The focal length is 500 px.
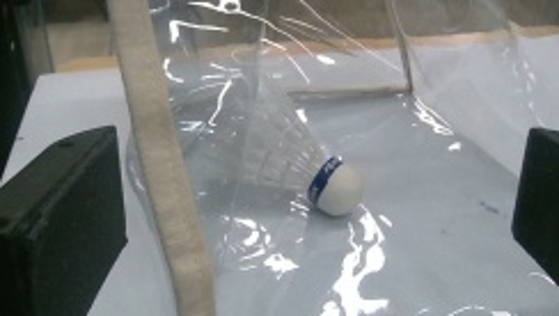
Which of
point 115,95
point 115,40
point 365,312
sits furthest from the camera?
point 115,95

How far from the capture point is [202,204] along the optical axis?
262 mm

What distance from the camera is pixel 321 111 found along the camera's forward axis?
365 mm

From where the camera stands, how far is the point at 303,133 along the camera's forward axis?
329 mm

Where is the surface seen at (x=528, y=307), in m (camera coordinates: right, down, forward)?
(0.105, 0.063, 0.213)

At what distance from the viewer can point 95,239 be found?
0.088 m

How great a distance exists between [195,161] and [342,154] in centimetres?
9.1

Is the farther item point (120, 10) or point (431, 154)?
point (431, 154)

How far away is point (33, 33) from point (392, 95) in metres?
1.558

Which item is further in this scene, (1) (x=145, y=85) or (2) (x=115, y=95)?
(2) (x=115, y=95)

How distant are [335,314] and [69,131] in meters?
0.223

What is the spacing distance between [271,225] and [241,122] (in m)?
0.108

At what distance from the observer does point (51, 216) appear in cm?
7.1

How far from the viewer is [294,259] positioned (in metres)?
0.232

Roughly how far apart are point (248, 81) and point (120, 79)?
0.440ft

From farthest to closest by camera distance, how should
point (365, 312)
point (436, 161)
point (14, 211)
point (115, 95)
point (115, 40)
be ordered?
point (115, 95) → point (436, 161) → point (365, 312) → point (115, 40) → point (14, 211)

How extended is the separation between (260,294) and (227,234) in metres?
0.038

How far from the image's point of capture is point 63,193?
2.94 inches

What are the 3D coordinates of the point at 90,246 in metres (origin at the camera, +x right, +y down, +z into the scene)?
(-0.033, 0.015, 0.085)

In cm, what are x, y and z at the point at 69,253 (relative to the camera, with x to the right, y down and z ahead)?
(-3.3, 1.5, 7.7)

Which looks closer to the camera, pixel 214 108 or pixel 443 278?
pixel 443 278

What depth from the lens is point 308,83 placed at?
0.398m

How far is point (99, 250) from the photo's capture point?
90mm
